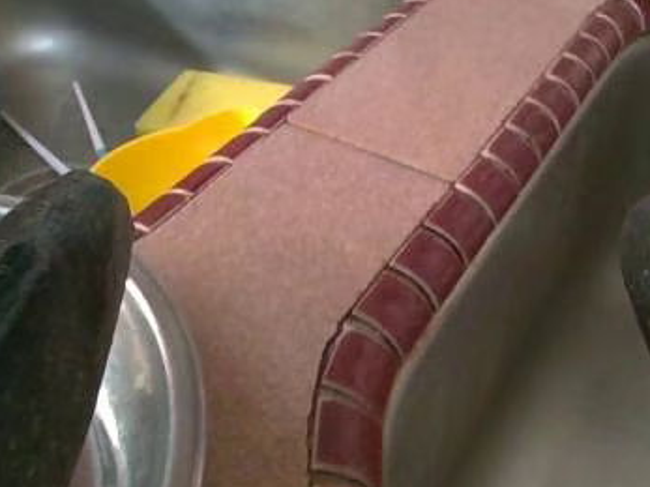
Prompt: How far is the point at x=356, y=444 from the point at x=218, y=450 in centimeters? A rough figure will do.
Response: 3

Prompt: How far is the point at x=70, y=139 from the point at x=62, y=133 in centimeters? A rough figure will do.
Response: 1

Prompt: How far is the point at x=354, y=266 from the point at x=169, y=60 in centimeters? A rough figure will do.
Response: 38

